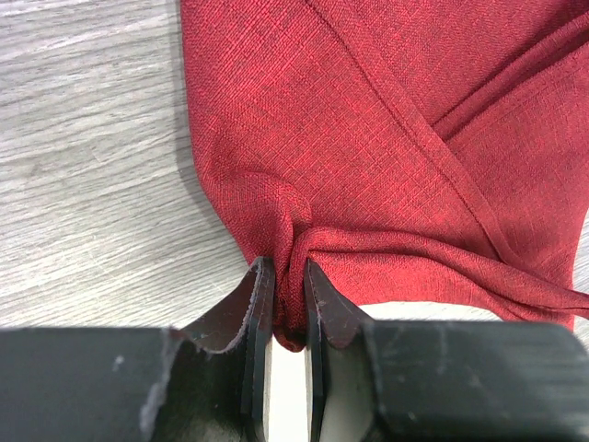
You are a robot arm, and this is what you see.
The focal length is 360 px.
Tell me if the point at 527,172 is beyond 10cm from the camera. Yes.
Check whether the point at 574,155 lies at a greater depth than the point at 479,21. Yes.
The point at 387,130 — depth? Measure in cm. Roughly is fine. 16
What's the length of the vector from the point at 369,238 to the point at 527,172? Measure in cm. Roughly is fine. 10
